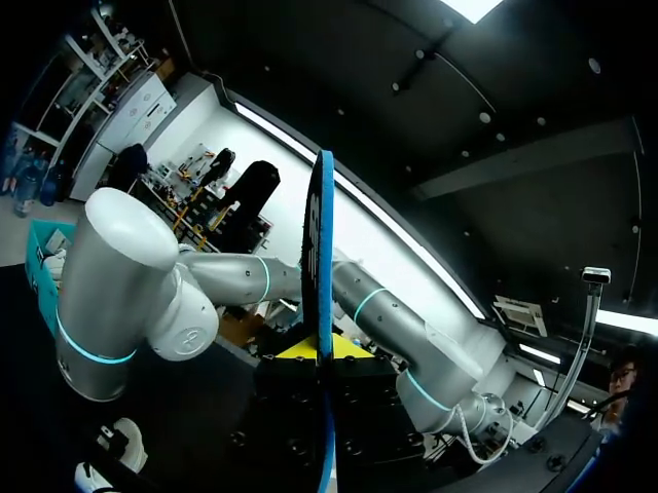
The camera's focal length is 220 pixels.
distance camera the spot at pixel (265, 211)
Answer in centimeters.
306.3 centimeters.
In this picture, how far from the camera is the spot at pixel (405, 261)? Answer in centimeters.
356.2 centimeters.
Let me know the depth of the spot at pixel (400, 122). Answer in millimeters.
2271 millimeters.
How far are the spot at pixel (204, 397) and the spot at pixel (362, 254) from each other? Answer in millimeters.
3097 millimeters.
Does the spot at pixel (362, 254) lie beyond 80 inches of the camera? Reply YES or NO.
YES.
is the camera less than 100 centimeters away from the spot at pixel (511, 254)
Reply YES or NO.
NO.
